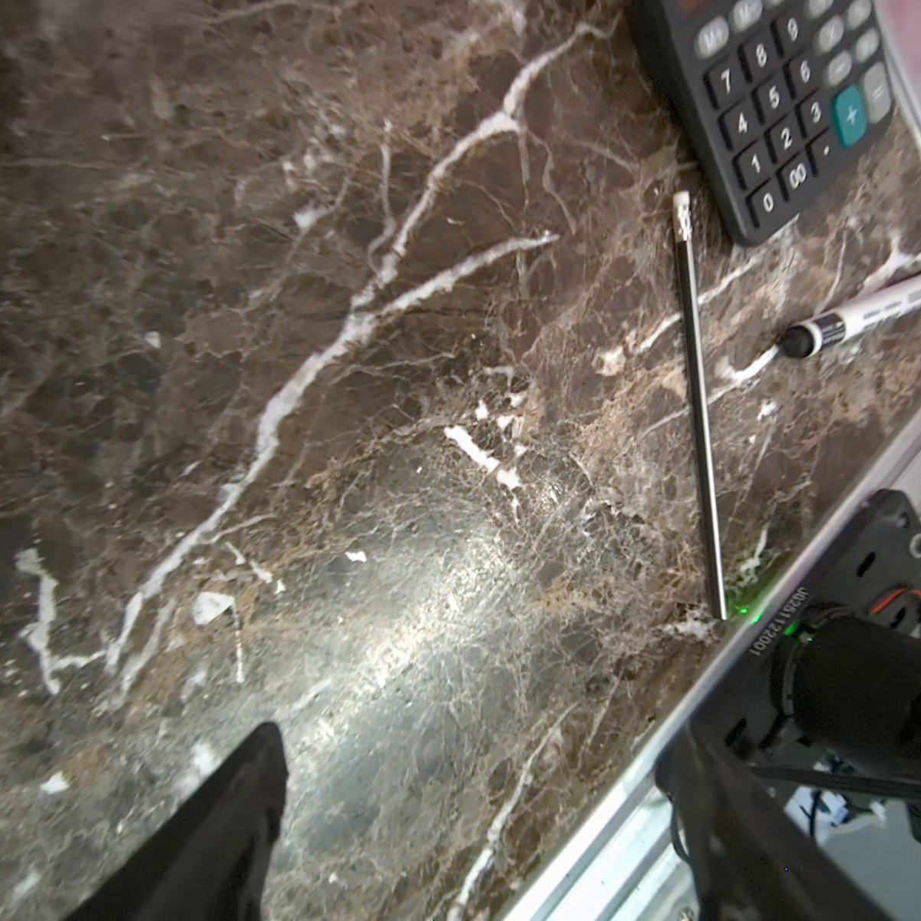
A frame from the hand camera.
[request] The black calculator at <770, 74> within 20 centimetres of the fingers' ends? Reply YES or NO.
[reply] NO
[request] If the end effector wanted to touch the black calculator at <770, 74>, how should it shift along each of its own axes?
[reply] right: 12.6 centimetres, up: 12.7 centimetres, forward: 20.8 centimetres
